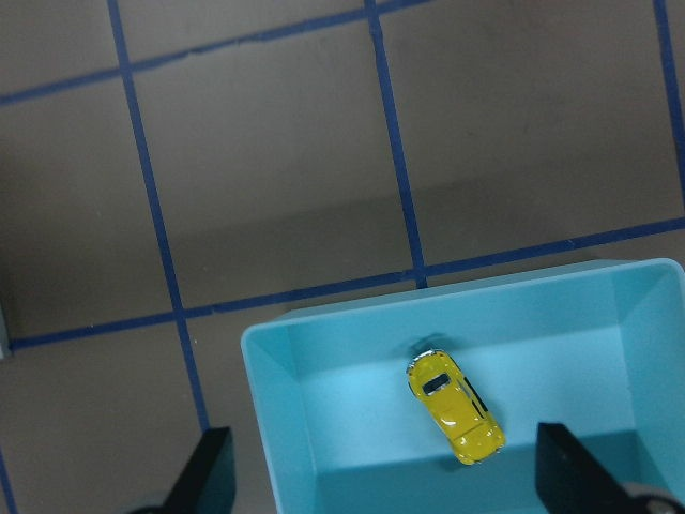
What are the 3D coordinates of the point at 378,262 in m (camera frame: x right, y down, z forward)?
(0.028, 0.009, 0.465)

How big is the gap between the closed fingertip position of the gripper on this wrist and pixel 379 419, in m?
0.326

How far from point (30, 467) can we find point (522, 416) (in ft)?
1.678

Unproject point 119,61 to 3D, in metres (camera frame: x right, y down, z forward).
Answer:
(-0.223, -0.187, 0.480)

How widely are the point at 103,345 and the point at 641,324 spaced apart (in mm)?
500

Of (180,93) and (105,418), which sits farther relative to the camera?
(105,418)

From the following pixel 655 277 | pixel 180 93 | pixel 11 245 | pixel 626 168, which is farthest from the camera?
pixel 11 245

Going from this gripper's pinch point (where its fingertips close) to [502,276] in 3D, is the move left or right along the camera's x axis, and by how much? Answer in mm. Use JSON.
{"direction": "right", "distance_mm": 125}

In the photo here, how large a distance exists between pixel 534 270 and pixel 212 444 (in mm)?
372

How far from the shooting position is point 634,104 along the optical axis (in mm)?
428

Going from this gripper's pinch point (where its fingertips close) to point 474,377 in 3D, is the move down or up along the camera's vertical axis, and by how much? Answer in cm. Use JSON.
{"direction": "down", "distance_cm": 5.4}

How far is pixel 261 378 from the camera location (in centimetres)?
39.6

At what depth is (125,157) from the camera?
19.15 inches

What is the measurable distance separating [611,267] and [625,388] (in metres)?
0.161

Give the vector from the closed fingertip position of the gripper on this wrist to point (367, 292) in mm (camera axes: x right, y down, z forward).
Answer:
(7, -23, 309)

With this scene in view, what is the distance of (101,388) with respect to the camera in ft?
1.666

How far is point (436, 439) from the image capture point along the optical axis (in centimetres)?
46.5

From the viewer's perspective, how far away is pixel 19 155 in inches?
19.66

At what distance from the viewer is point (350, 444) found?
47.6cm

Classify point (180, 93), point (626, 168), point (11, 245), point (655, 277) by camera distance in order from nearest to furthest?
1. point (655, 277)
2. point (626, 168)
3. point (180, 93)
4. point (11, 245)

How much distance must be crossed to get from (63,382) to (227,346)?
18.3 cm

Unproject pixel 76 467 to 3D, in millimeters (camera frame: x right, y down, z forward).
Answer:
(-287, 225, 519)

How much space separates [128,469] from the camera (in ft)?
1.678

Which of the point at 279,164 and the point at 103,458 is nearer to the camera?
the point at 279,164

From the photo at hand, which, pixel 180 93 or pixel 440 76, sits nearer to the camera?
pixel 440 76

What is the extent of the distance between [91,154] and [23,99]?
9.2 centimetres

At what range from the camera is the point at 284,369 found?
0.449 metres
